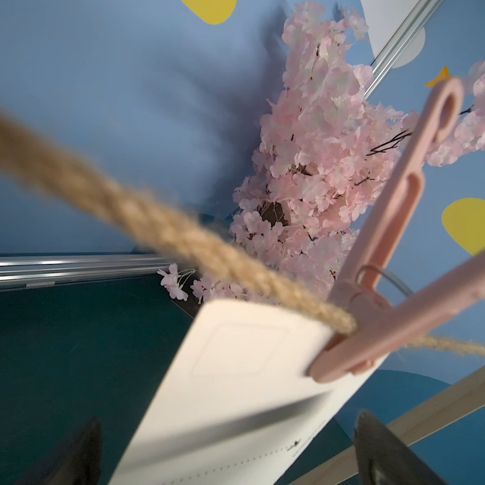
(1) If we only count the gripper's forward direction, how far is the pink clothespin from the fingertips? Answer in a sentence.
Solution: In the gripper's forward direction, the gap from the tips to the pink clothespin measures 2 centimeters.
(2) With respect to the gripper, is the pink clothespin located on the left or on the right? Answer in a sentence.
Solution: Relative to the end effector, the pink clothespin falls on the right.
(3) In the wrist camera, up or down from the end effector centerline, how far is the pink clothespin? Answer in a sentence.
Solution: To line the gripper up with the pink clothespin in its own frame, it must move 7 centimeters up.
